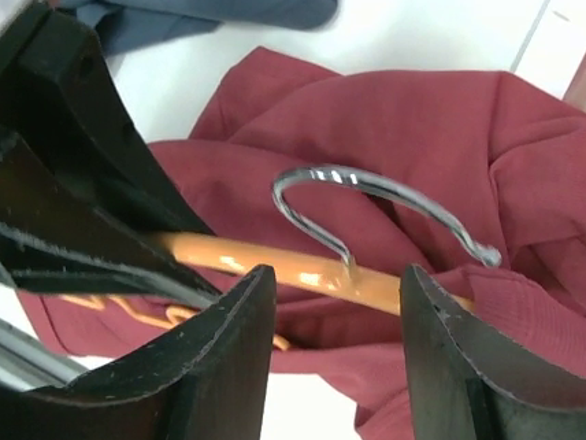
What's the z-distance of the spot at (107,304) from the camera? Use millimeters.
329 mm
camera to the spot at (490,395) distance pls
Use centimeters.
6.5 cm
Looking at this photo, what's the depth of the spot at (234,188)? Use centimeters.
31.9 cm
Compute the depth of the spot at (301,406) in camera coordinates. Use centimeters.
32.0 cm
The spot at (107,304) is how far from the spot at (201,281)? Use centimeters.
13.6 cm
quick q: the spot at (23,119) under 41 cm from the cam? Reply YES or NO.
YES
